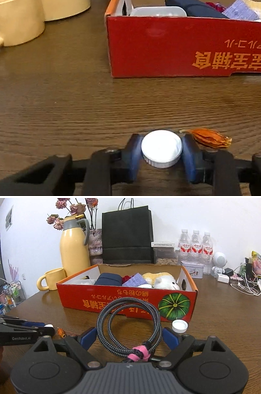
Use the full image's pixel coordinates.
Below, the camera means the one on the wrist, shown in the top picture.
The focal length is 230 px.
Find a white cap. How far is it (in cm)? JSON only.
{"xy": [162, 152], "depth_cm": 12.7}
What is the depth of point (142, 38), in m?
0.214
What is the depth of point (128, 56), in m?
0.226
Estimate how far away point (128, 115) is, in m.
0.199
